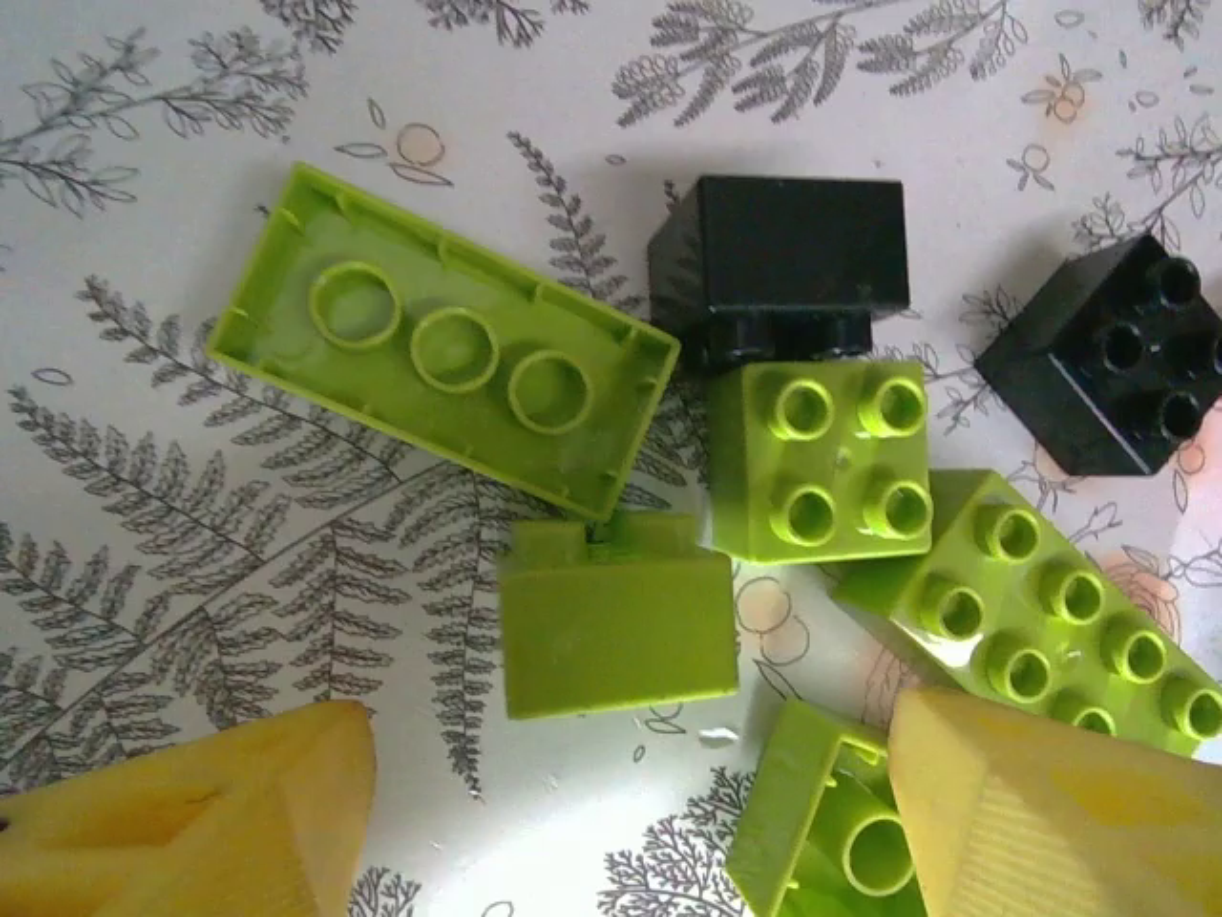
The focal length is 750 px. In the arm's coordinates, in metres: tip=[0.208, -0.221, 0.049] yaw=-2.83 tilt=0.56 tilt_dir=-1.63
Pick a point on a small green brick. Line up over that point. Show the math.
Small green brick: at (615, 616)
Where the gripper would land: (624, 722)
Error right in the image ≈ -0.002 m
Error up in the image ≈ 0.014 m
Image right, in the arm's axes = (cos(yaw), sin(yaw)) = (cos(-2.83), sin(-2.83)) = (-0.952, -0.307)
Image up, in the arm's axes = (-sin(yaw), cos(yaw)) = (0.307, -0.952)
Move = error right × image right + error up × image up = -0.002 × (-0.952, -0.307) + 0.014 × (0.307, -0.952) = (0.006, -0.013) m
Target = tip + move = (0.208, -0.221) + (0.006, -0.013) = (0.214, -0.234) m
Length of the move = √(0.006² + (-0.013)²) = 0.014 m
Lined up before moving (within 0.02 m)? 0.014 < 0.02, so yes
